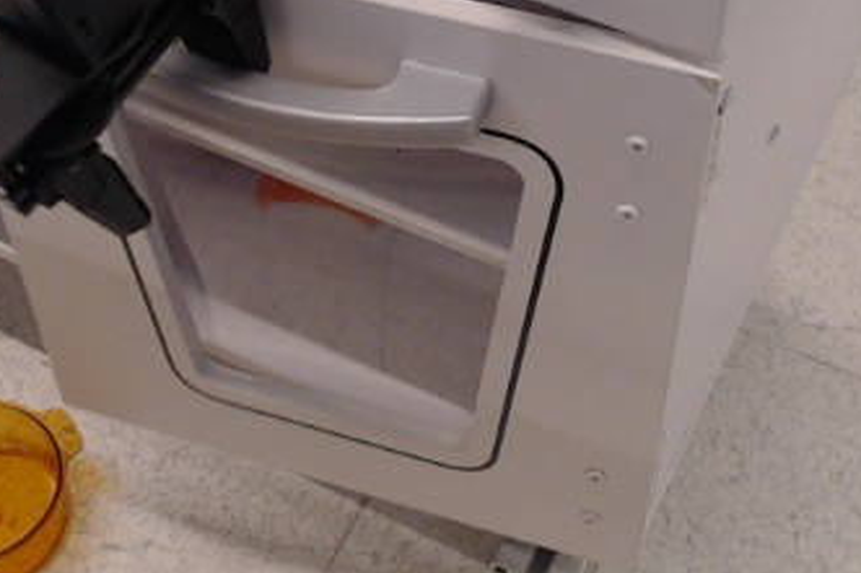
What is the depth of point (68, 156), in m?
0.43
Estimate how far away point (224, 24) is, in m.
0.46
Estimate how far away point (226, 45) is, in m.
0.47
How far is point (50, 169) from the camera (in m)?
0.43
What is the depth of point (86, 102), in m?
0.44
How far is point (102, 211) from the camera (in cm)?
44.7
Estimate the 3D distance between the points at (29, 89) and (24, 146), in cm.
1.6
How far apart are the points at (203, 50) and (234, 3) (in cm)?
3.6
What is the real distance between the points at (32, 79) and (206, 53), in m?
0.08
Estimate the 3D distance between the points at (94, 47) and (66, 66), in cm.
1.1
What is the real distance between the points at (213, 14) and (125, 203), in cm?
6.0
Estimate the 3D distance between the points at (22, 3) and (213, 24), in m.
0.07
